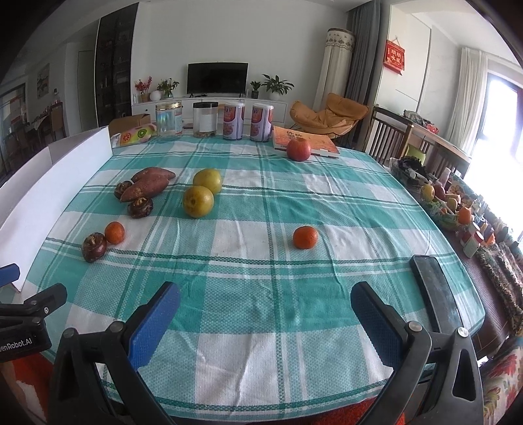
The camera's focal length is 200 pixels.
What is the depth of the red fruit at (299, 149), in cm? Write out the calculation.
Physical span ≈ 6.4 cm
Edge pixels: (286, 149), (311, 149)
Apparent span = 311 − 286 = 25 px
Distance = focal length × physical span / apparent span = 200 × 6.4 / 25 = 51.2 cm
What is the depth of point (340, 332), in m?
0.187
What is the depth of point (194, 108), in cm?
54.3
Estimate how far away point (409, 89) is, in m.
1.628
